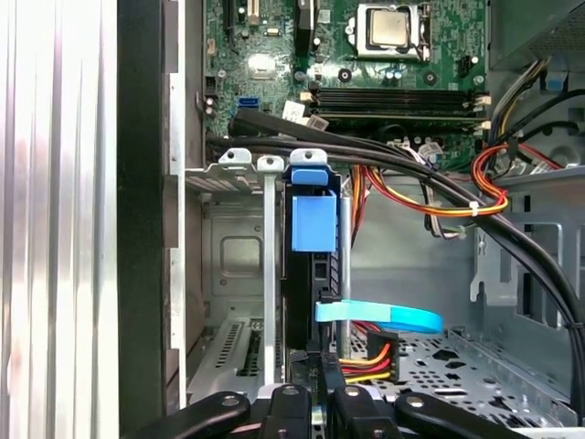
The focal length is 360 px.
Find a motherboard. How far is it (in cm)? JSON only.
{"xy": [388, 69], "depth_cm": 31.4}
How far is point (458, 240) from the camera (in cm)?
33.6
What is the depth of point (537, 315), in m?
0.318
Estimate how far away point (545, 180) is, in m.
0.248
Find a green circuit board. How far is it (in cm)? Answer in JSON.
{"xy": [254, 64], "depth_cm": 31.0}
